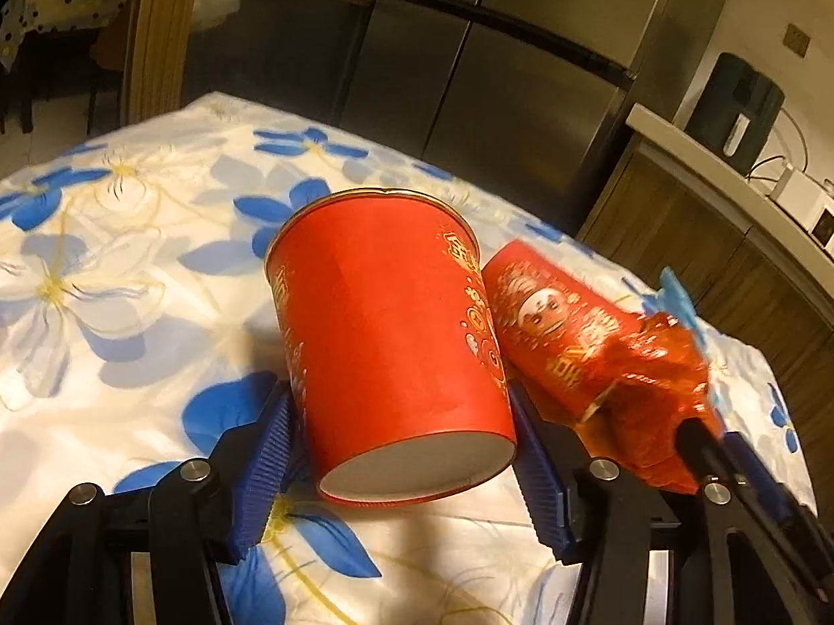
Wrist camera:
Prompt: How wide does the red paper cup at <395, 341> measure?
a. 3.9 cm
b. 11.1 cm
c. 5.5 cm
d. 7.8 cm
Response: c. 5.5 cm

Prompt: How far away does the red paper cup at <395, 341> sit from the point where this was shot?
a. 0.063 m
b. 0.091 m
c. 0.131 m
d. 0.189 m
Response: b. 0.091 m

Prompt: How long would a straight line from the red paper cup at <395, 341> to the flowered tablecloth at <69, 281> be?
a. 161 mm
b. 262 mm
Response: a. 161 mm

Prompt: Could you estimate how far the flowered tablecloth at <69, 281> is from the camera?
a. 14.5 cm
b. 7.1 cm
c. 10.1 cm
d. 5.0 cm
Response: a. 14.5 cm

